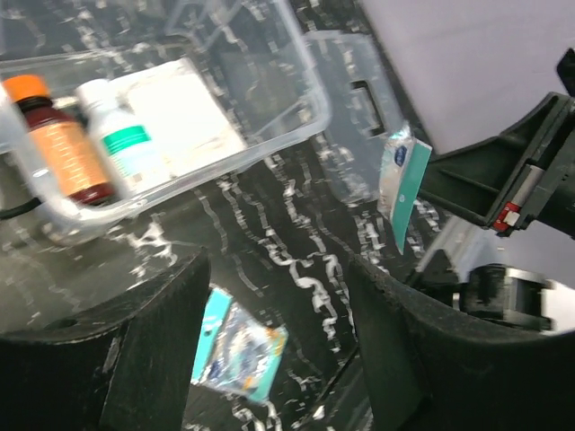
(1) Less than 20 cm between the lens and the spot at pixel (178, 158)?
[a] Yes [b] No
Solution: [b] No
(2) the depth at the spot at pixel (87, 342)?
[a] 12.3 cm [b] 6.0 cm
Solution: [b] 6.0 cm
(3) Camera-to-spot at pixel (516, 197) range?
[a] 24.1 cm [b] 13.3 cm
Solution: [a] 24.1 cm
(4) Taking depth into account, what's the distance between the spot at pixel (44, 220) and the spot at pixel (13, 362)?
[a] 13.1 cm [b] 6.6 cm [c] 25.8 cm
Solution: [c] 25.8 cm
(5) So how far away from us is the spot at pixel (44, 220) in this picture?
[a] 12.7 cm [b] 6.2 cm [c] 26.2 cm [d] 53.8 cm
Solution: [c] 26.2 cm
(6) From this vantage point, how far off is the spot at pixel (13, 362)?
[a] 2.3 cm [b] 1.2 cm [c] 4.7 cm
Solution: [c] 4.7 cm
